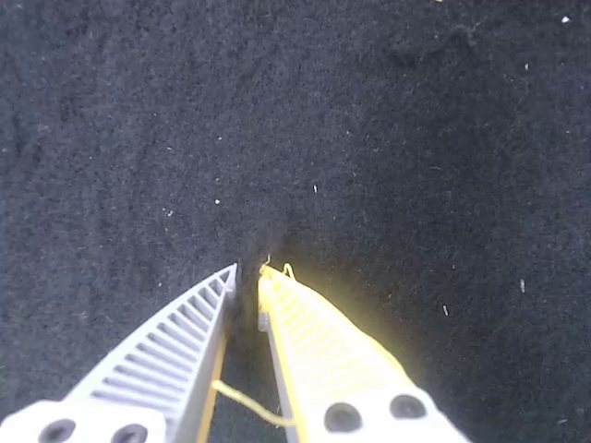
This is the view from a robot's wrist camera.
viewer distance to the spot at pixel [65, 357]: 13 centimetres
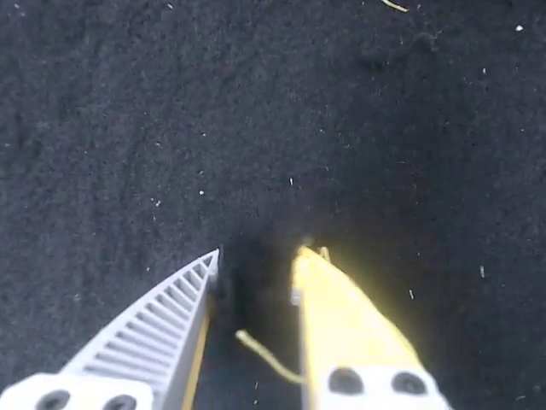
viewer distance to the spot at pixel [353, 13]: 15 centimetres
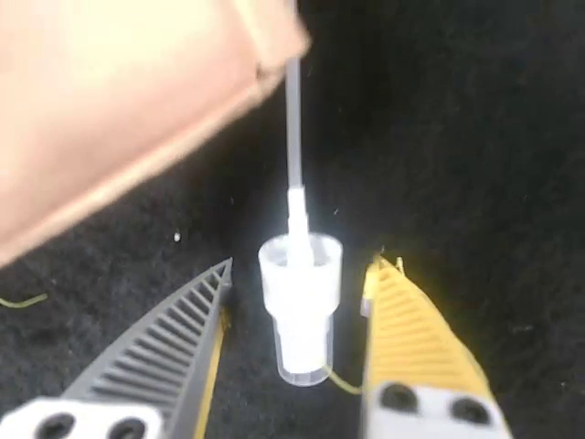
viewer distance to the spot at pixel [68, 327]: 14 centimetres
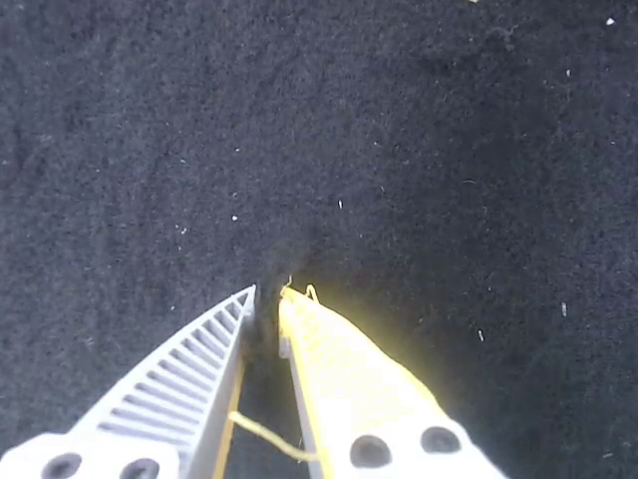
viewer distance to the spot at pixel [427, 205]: 14 centimetres
